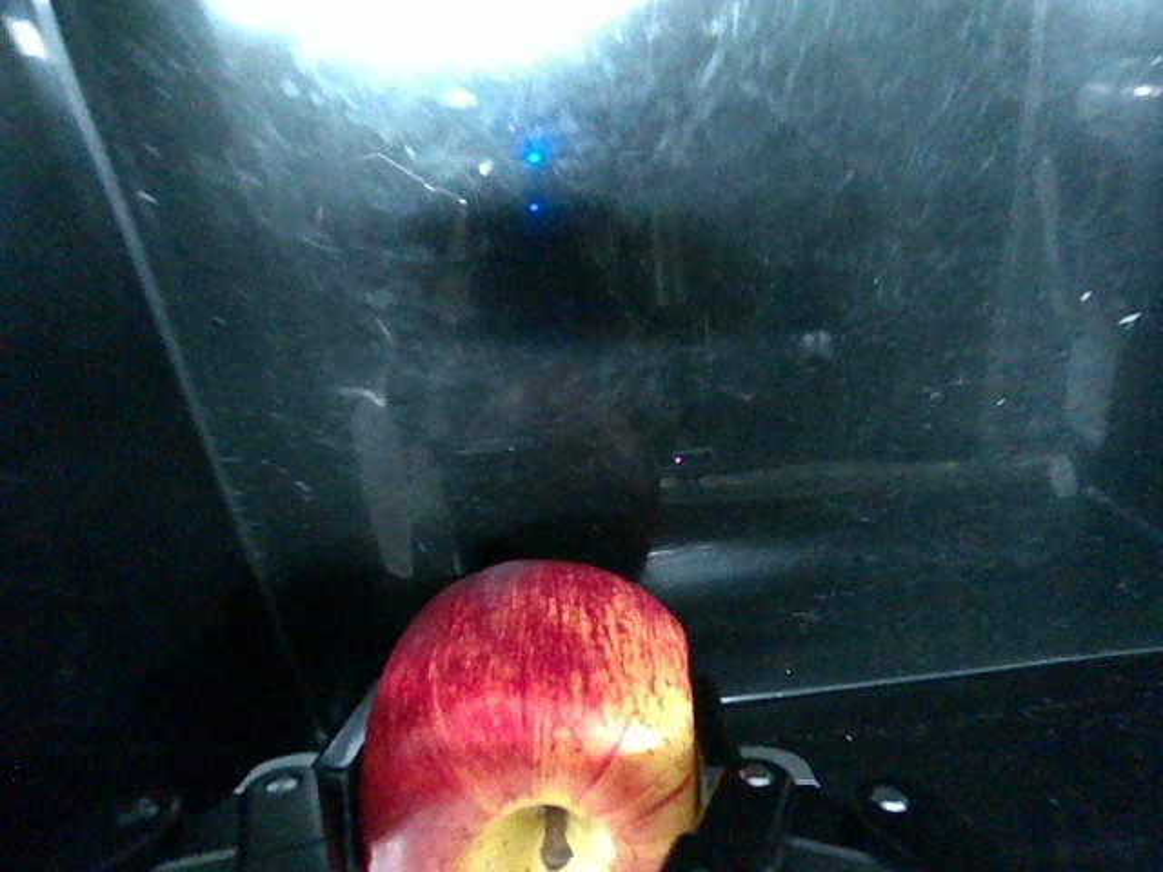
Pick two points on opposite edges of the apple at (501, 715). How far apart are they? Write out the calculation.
Physical size ≈ 6.1 cm
Opposite edges: (369, 715), (693, 715)
Apparent size = 693 - 369 = 324 px
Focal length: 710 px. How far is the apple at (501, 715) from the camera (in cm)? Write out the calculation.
Distance from the camera = focal length × physical size / apparent size = 710 × 6.1 / 324 = 13.4 cm
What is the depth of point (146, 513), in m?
0.175
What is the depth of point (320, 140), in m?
0.142
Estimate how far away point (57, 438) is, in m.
0.166
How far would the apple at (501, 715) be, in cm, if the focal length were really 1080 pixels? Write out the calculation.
Distance from the camera = focal length × physical size / apparent size = 1080 × 6.1 / 324 = 20.3 cm
